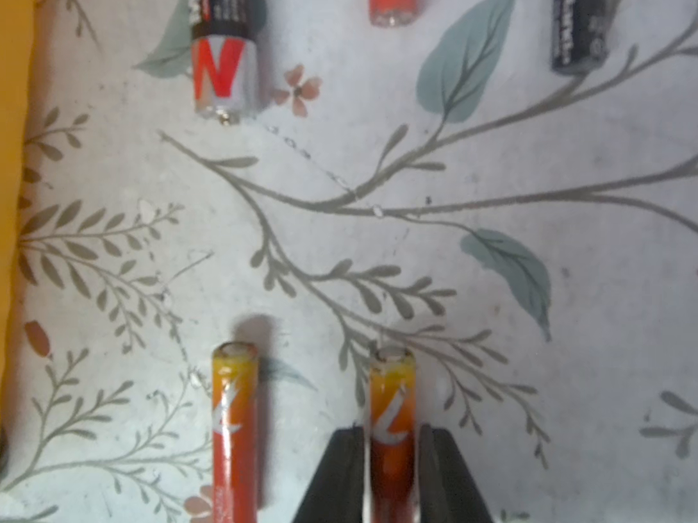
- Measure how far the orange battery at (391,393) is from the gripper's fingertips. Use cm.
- ~1.6 centimeters
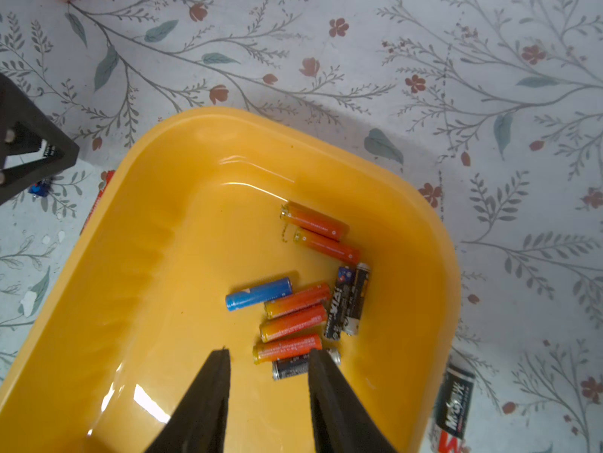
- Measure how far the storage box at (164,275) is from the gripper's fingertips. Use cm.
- ~10.9 centimeters
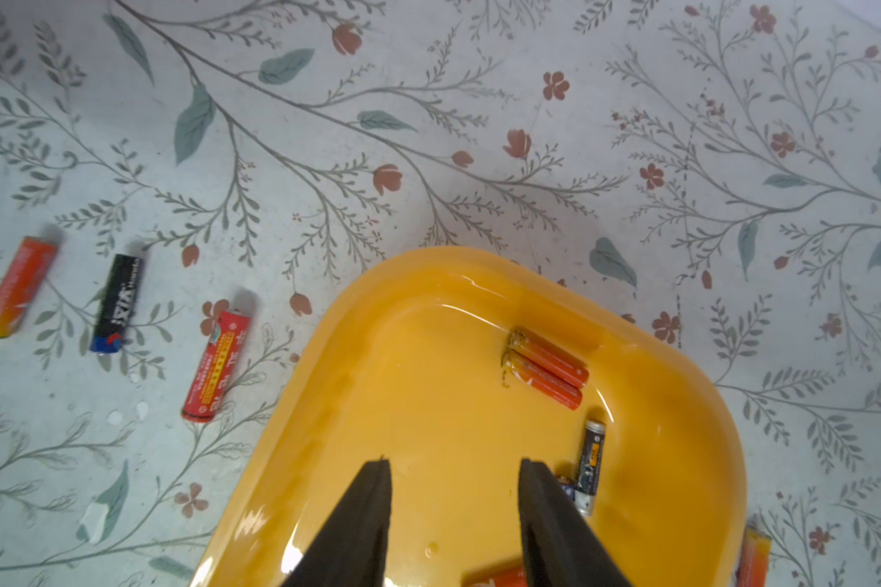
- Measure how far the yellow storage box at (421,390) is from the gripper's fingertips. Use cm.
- ~8.8 centimeters
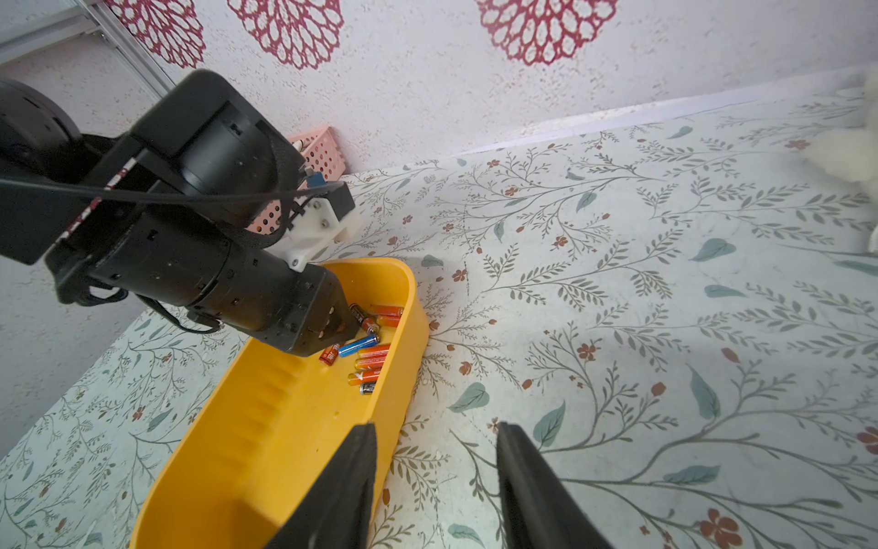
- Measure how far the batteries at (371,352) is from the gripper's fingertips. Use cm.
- ~21.5 centimeters
